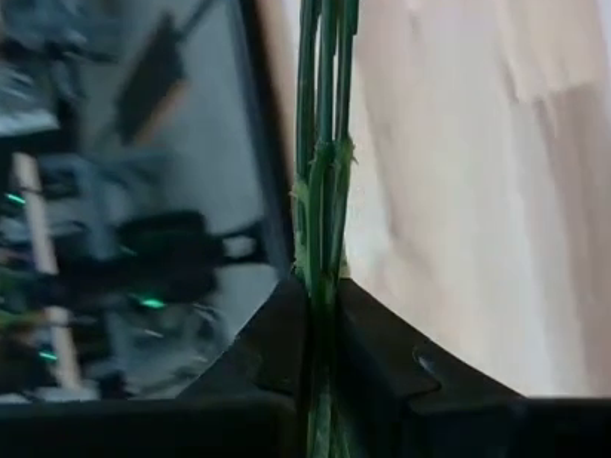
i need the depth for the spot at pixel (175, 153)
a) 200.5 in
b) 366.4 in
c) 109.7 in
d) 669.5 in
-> c)
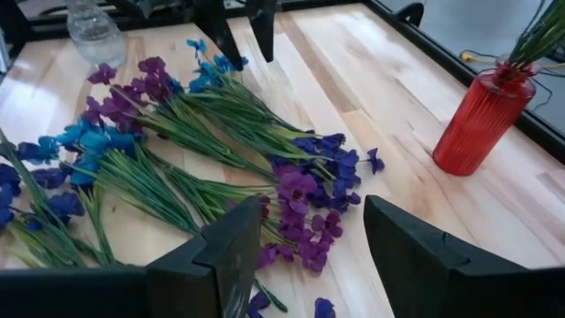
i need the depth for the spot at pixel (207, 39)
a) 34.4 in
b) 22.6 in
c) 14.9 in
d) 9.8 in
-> b)
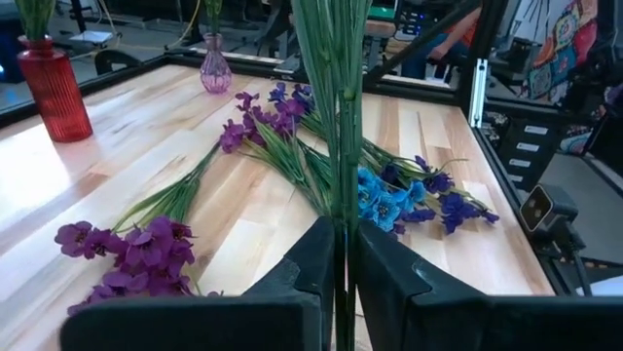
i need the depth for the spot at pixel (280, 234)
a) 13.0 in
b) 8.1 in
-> a)
